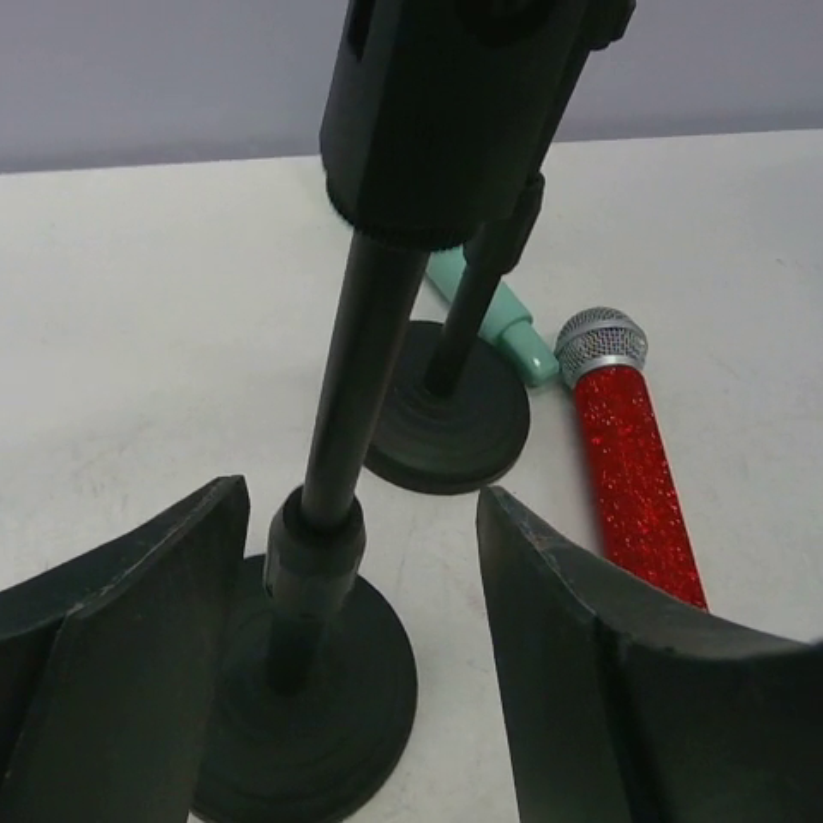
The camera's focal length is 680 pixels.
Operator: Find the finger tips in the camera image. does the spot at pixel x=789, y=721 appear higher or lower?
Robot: The spot at pixel x=789, y=721 is lower in the camera image.
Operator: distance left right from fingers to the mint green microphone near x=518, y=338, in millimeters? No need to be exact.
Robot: Centering the tool tip on the mint green microphone near x=518, y=338 calls for a sideways translation of 81 millimetres right.
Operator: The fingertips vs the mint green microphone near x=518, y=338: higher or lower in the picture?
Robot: The fingertips are lower in the picture.
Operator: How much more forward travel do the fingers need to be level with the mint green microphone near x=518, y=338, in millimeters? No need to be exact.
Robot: The mint green microphone near x=518, y=338 lies ahead of the gripper tips, along the gripper axis, by 199 millimetres.
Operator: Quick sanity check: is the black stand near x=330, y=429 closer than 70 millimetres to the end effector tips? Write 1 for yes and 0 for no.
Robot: 1
